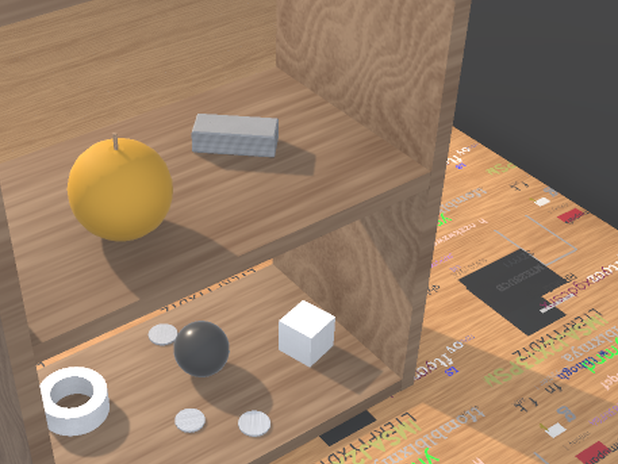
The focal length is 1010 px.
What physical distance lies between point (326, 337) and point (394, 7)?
0.269 m

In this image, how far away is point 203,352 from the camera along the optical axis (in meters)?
0.738

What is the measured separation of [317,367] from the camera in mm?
779

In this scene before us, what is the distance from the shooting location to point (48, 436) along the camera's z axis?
0.558 m

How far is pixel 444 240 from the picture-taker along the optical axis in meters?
0.932

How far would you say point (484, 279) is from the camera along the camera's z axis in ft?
2.921

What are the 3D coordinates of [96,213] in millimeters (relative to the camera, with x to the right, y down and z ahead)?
(-118, -11, 556)

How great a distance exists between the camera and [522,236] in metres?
0.941

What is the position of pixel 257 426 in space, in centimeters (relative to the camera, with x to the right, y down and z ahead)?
(-3.7, 14.1, 72.6)

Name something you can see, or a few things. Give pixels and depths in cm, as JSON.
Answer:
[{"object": "coin", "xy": [253, 424], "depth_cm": 72.8}, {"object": "cube", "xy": [306, 333], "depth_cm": 76.4}]

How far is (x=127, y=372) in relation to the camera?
0.766m

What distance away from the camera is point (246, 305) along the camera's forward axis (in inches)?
32.79
